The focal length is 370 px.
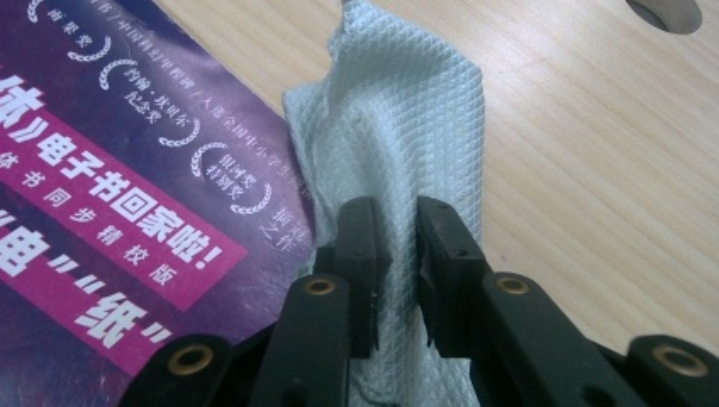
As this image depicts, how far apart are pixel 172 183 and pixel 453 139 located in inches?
3.38

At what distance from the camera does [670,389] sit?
5.0 centimetres

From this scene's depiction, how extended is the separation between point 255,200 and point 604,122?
0.155 m

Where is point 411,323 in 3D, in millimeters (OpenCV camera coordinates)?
(12, 28, 88)

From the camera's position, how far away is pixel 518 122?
6.12 inches

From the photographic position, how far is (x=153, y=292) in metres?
0.100

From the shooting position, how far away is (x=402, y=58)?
0.340ft

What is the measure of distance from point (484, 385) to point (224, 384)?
0.149 feet

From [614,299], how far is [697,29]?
0.179 metres

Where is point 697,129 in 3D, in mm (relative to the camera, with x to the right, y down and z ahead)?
(161, -35, 174)

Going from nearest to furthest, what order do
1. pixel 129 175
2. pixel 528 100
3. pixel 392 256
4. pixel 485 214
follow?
pixel 392 256 → pixel 129 175 → pixel 485 214 → pixel 528 100

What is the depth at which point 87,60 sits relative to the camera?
0.121 meters

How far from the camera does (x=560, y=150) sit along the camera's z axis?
15.4 centimetres

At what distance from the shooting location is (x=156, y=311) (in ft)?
0.322

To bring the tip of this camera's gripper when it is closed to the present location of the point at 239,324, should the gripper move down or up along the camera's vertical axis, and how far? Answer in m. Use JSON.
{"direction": "down", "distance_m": 0.027}

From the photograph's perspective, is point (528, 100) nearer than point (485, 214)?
No

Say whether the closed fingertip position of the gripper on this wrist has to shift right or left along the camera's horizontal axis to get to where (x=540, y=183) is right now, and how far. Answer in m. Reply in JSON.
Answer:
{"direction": "right", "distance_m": 0.063}

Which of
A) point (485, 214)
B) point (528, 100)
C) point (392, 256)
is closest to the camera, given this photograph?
point (392, 256)

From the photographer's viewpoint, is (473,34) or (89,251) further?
(473,34)

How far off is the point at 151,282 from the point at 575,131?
0.171 m

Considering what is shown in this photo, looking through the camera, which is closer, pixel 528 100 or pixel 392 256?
pixel 392 256

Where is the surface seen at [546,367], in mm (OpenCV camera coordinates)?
(25, 22, 49)

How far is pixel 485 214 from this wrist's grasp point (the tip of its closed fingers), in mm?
45

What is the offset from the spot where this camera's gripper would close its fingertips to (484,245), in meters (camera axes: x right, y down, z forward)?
(0.036, 0.008, 0.019)

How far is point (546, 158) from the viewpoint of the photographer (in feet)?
0.495

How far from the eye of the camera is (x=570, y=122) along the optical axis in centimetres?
16.1

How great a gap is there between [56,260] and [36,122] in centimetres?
4.5
